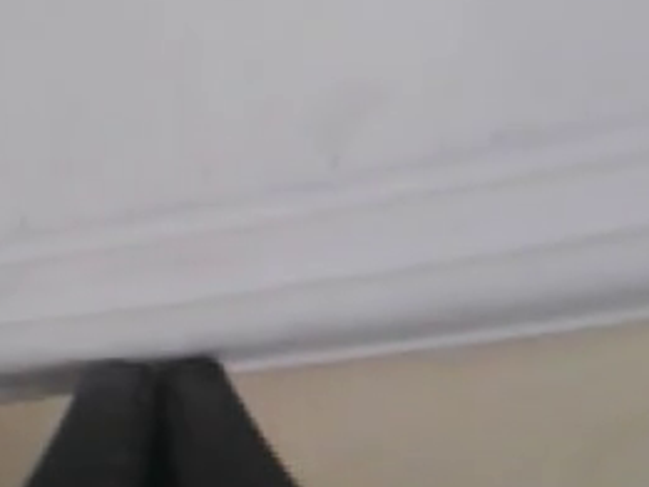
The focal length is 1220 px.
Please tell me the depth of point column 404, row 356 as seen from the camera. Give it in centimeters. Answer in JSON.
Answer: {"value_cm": 19.3}
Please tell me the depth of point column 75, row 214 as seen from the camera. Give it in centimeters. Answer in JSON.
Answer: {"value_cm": 13.2}
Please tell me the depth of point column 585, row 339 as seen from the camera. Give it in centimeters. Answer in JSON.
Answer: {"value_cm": 18.4}
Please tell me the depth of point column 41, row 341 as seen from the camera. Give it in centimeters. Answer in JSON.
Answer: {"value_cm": 12.5}
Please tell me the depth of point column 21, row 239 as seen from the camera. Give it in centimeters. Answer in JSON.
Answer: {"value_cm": 13.1}
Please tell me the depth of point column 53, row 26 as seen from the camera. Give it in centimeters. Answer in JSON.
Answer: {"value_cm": 14.0}
